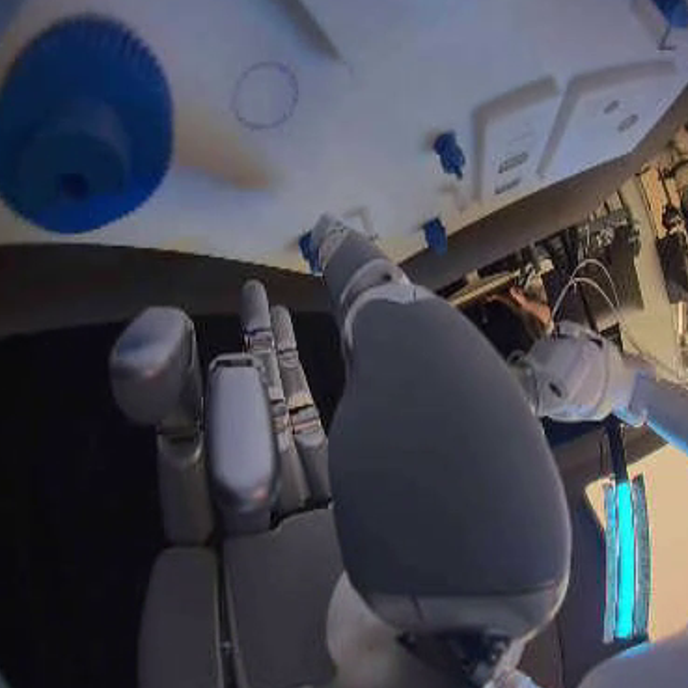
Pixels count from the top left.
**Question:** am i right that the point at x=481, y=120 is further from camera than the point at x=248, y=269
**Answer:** no

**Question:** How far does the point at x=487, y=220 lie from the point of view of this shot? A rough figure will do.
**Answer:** approx. 27 centimetres

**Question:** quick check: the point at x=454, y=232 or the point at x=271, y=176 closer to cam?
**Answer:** the point at x=271, y=176

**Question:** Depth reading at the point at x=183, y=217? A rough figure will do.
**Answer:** approx. 10 centimetres

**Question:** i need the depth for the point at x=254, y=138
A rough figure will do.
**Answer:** approx. 9 centimetres

